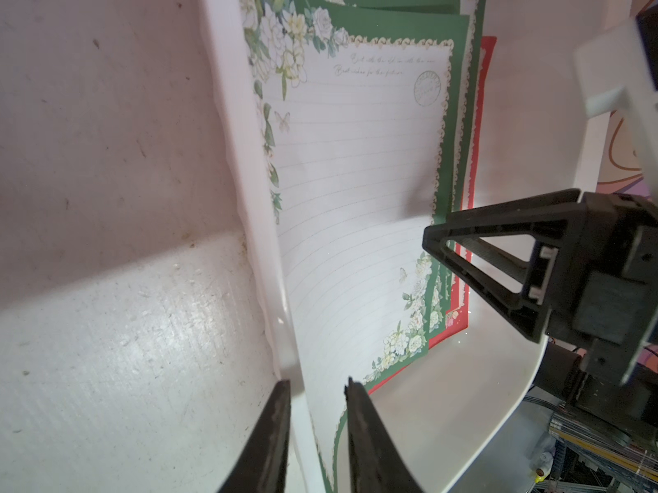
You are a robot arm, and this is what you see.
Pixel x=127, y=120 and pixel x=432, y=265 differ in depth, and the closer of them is pixel x=127, y=120.
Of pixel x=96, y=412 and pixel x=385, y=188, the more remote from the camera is pixel x=385, y=188.
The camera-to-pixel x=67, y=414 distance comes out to 0.119 meters.
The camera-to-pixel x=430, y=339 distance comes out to 0.272 meters.
